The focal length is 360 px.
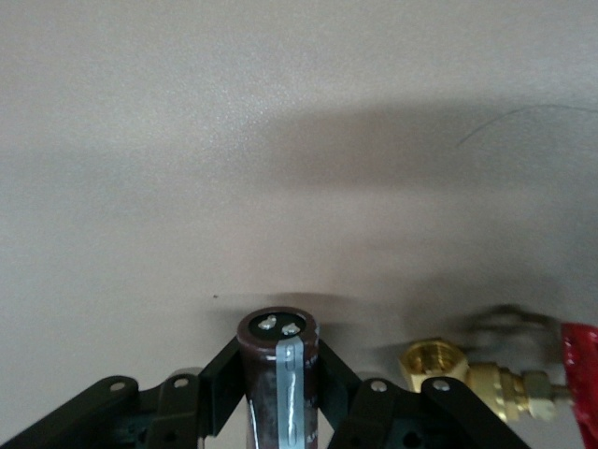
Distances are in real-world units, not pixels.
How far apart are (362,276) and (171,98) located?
4.25 inches

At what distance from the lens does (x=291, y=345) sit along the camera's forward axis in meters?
0.12

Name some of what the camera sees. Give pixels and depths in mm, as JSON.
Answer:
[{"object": "brass valve", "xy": [466, 371], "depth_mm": 140}, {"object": "dark brown capacitor", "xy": [278, 393], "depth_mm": 128}]

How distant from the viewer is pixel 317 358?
0.13 metres

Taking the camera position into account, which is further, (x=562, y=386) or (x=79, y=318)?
(x=79, y=318)

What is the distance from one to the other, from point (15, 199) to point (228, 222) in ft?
0.34

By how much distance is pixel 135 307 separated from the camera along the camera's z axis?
0.571ft

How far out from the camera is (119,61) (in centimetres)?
14.6

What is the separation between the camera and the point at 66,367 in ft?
0.62

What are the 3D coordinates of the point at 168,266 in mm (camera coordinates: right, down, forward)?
(-61, 17, 166)

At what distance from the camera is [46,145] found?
0.524 feet

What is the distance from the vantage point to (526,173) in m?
0.14

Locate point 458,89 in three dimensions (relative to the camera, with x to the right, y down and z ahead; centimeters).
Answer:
(5.7, -5.1, 13.2)

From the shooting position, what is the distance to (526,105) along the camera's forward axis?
130 millimetres

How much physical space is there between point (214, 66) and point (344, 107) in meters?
0.05

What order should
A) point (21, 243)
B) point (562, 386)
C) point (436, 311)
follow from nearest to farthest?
1. point (562, 386)
2. point (436, 311)
3. point (21, 243)

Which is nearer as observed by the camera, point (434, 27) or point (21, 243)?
point (434, 27)

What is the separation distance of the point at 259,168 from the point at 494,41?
9.8 cm
